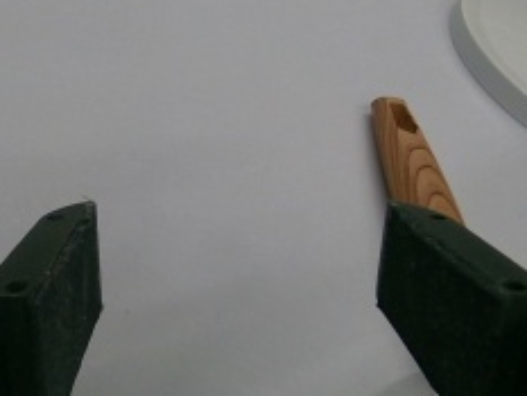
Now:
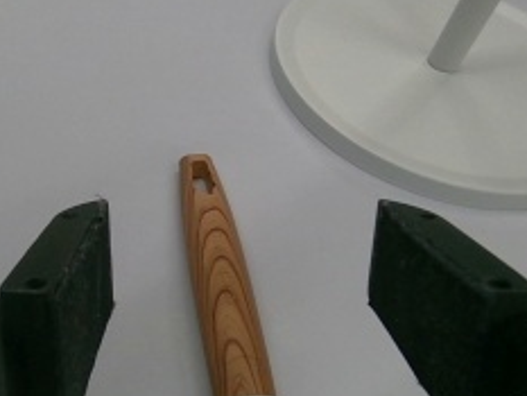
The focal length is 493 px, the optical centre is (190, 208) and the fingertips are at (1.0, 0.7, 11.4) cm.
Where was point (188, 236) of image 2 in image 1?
[389, 171]
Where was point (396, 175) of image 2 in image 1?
out of view
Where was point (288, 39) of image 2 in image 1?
[474, 13]
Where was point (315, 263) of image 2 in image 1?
[514, 227]
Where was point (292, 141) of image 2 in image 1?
[480, 108]
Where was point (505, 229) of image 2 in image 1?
out of view
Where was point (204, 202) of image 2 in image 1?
[409, 140]
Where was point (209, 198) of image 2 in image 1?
[413, 137]
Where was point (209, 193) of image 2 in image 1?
[412, 133]
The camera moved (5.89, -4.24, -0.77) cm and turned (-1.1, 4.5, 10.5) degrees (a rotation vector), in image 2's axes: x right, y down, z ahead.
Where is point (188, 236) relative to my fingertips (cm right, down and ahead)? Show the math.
Same point in image 1: (389, 171)
Lens distortion: small
Without the rotation = (389, 171) rotated by (1.1, -4.5, -10.5) degrees = (335, 131)
Parallax in x = 335 - 188 = 147 px
Pixels from centre = 335 - 190 = 145 px
Depth = (focal length * move right - pixels from centre * move ahead) / parallax = (493 * 5.89 - 145 * (-0.77)) / 147 = (2903.77 - (-111.65)) / 147 = 3015.42 / 147 = 20.5 cm
Right of the camera = (x - centre x) * depth / focal length = (188 - 190) * 20.5 / 493 = -0.1 cm
Down from the camera = (y - centre y) * depth / focal length = (236 - 208) * 20.5 / 493 = 1.2 cm
From the fingertips = (right, down, depth) - fingertips = (-0.1, 1.2, 20.5) - (1.0, 0.7, 11.4) = (-1.1, 0.5, 9.1) cm
Between the fingers? no
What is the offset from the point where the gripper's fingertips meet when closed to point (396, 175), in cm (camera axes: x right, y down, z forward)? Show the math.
Same point in image 1: out of view, so can't triangulate
Depth by eye ≈ 24.1 cm
Right of the camera = (x - centre x) * depth / focal length = (396 - 190) * 24.1 / 493 = 10.1 cm
Down from the camera = (y - centre y) * depth / focal length = (175 - 208) * 24.1 / 493 = -1.6 cm
From the fingertips = (right, down, depth) - fingertips = (10.1, -1.6, 24.1) - (1.0, 0.7, 11.4) = (9.1, -2.3, 12.7) cm
Between the fingers? no
